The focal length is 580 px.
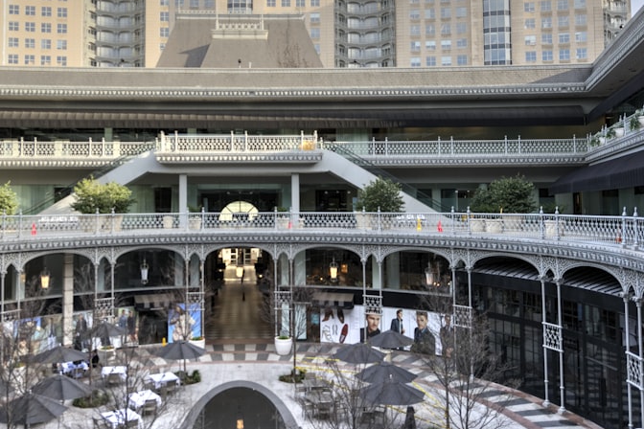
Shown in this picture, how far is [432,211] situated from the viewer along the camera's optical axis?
30.8 meters

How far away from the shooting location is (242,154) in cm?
3157

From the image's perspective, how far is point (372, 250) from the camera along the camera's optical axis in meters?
28.3

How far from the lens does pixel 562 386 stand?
2193 cm

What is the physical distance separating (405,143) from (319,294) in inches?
454

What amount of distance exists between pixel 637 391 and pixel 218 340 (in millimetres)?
19213

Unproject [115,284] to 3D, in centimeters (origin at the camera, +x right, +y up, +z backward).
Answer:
(-1067, -364, -2939)

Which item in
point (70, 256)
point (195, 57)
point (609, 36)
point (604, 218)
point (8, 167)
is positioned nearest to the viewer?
point (604, 218)

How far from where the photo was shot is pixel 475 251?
25.1 m

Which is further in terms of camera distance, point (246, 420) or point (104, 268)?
point (104, 268)

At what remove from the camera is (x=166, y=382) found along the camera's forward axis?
22477 millimetres

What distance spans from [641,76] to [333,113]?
16.3 meters

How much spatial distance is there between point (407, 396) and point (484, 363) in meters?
5.41

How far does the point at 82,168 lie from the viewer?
33.1m

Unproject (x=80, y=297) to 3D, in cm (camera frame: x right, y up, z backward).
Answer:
(-1184, -407, -2773)

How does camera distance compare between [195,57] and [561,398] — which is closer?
[561,398]

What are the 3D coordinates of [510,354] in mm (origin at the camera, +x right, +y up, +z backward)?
(7472, -5590, -24598)

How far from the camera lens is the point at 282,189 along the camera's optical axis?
3680 centimetres

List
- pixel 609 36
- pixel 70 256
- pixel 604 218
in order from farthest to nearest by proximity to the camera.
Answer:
1. pixel 609 36
2. pixel 70 256
3. pixel 604 218

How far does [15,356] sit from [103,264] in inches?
430

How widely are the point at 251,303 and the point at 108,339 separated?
1498cm

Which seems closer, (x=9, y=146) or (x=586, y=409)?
(x=586, y=409)

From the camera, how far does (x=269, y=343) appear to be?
101 feet
